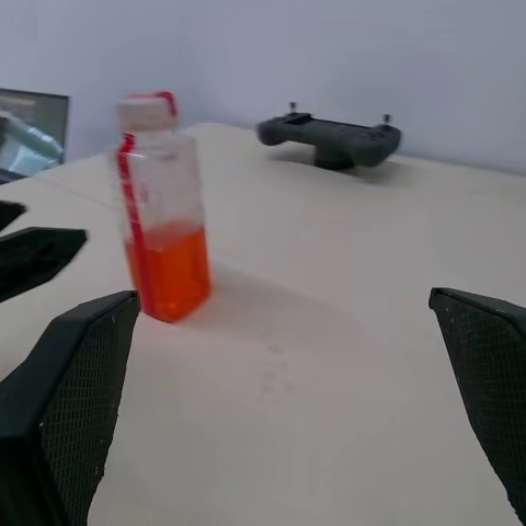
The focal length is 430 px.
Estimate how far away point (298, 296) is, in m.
0.351
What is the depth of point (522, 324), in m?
0.074
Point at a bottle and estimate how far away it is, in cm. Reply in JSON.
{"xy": [155, 156], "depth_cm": 28.4}
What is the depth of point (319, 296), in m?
0.349
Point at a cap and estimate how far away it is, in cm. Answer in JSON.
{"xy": [140, 112], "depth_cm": 28.0}
